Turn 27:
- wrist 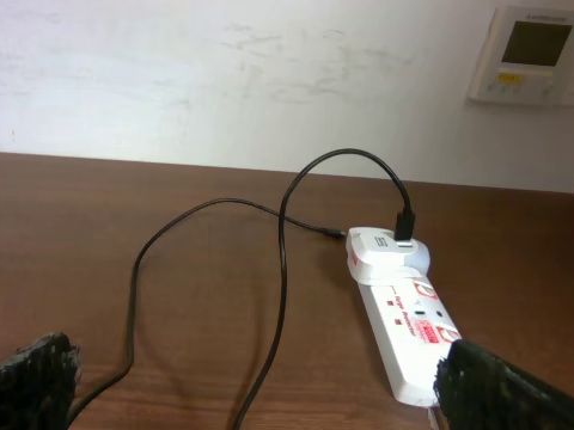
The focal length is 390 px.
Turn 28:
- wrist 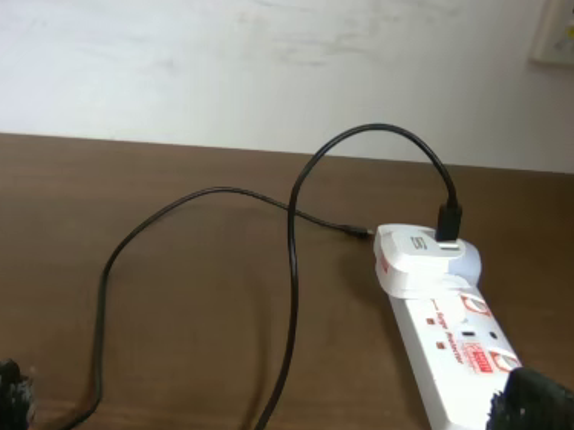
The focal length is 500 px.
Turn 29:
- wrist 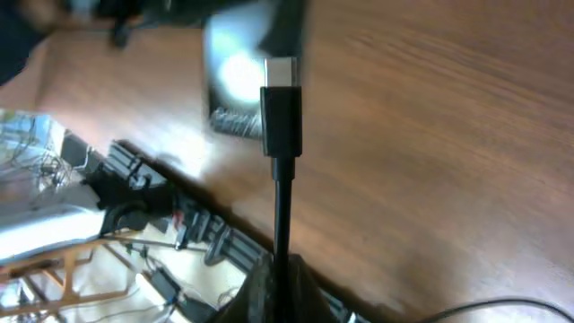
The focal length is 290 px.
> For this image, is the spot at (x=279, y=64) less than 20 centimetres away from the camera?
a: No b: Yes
b: Yes
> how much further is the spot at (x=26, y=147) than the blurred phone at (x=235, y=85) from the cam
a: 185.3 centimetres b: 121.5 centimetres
a: 185.3 centimetres
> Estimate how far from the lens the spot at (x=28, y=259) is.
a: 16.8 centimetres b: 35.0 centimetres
b: 35.0 centimetres
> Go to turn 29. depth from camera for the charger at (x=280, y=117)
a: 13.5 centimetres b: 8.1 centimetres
b: 8.1 centimetres
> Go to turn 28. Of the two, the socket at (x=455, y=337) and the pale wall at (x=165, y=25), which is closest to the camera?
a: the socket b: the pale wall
a: the socket
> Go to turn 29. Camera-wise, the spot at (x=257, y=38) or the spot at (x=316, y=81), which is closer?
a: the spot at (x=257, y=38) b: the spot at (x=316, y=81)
a: the spot at (x=257, y=38)
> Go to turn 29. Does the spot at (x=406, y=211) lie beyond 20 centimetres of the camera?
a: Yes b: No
a: Yes
